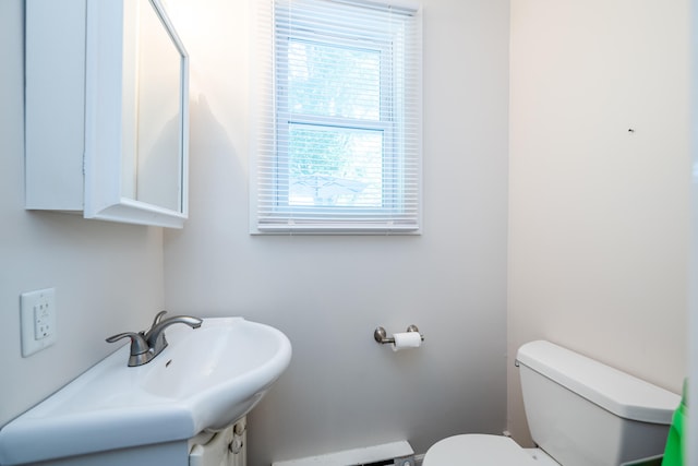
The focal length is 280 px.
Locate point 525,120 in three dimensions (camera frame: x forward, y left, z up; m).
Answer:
(1.40, -0.87, 0.55)

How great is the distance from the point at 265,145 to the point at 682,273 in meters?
1.47

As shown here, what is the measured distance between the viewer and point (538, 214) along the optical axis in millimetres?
1316

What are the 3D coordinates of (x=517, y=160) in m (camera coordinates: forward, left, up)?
(1.44, -0.85, 0.36)

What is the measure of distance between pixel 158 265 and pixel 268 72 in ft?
2.98

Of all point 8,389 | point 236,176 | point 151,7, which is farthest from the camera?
point 236,176

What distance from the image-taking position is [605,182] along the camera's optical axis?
1.03 metres

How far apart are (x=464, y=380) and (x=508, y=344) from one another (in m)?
0.30

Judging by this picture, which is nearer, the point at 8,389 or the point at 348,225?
the point at 8,389

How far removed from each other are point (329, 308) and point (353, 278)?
171 mm

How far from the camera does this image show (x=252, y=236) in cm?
122

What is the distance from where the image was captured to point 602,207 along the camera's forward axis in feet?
3.41

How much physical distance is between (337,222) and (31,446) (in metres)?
1.02

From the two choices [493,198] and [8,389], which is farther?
[493,198]

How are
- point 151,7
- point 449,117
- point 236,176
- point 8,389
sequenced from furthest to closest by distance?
point 449,117 → point 236,176 → point 151,7 → point 8,389

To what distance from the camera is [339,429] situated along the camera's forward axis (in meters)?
1.29

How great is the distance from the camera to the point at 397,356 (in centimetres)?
136

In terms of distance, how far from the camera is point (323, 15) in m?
1.26

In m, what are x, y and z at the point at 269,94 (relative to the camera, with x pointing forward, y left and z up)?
(1.21, 0.34, 0.59)

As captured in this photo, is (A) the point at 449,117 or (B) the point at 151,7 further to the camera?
(A) the point at 449,117

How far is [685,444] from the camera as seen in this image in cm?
31

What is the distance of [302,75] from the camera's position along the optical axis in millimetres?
1255

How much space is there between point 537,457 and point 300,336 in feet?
3.24
